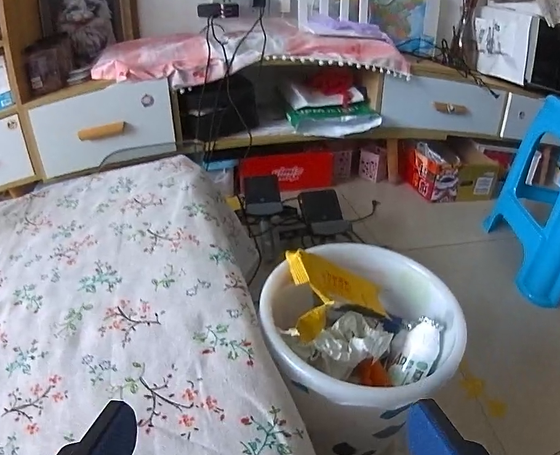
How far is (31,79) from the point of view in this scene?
78.6cm

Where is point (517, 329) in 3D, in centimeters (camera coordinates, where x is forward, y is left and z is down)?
(68.9, -52.0, 19.6)

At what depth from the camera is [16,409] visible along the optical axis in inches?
8.31

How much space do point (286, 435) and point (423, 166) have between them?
1059mm

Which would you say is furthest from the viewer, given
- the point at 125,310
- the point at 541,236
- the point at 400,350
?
the point at 541,236

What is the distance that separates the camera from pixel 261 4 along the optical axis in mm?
980

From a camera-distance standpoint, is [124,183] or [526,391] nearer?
[124,183]

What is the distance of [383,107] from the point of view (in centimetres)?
101.1

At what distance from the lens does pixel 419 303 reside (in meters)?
0.374

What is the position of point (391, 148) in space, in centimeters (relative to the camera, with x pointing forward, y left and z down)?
(113.8, -34.5, -25.6)

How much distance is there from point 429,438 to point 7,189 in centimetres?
112.6

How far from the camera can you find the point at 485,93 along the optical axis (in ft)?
3.396

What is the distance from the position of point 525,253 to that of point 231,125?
801 mm

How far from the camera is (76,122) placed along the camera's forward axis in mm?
818

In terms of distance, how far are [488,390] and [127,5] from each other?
4.315 ft

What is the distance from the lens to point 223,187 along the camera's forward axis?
107.3 cm

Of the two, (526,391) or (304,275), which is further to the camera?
(526,391)

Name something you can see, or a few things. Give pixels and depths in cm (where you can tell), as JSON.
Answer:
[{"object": "white trash bin", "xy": [445, 355]}, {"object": "yellow wrapper", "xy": [335, 288], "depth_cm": 34.1}]
